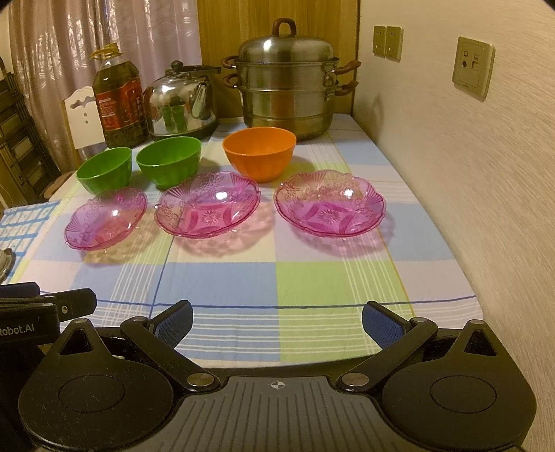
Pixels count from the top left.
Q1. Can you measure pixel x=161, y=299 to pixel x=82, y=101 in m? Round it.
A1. Approximately 1.66 metres

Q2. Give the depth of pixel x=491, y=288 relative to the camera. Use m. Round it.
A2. Approximately 0.28 metres

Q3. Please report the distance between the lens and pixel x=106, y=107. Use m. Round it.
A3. Approximately 0.62 metres

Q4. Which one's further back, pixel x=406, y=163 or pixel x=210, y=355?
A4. Pixel x=406, y=163

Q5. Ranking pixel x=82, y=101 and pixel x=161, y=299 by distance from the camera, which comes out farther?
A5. Pixel x=82, y=101

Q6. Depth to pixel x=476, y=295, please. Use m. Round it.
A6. Approximately 0.31 metres

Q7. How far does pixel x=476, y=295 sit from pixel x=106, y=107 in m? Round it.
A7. Approximately 1.00 metres

